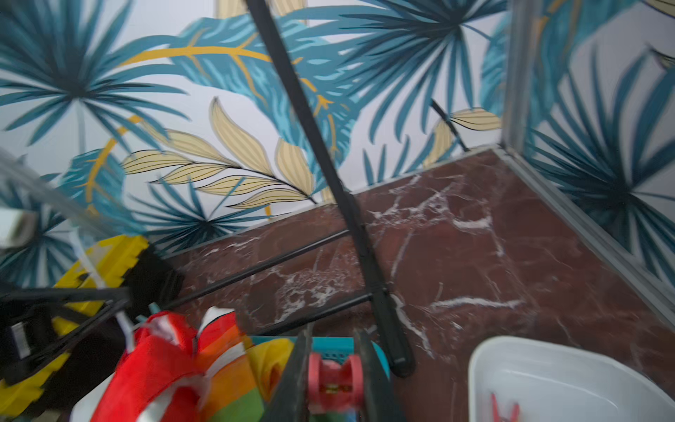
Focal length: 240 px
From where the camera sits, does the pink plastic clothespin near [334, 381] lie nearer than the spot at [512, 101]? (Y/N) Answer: Y
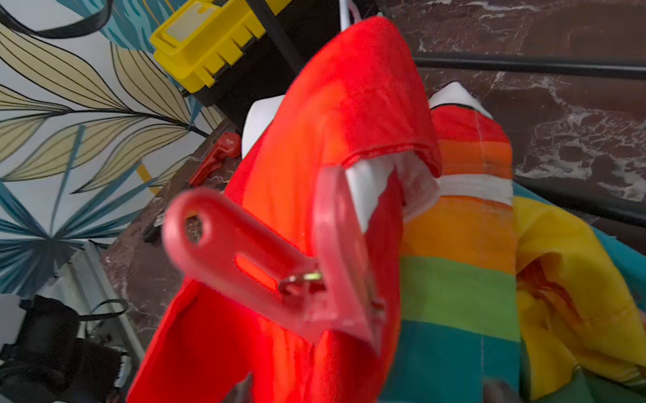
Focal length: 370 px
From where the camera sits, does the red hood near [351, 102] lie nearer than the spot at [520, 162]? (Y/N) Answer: Y
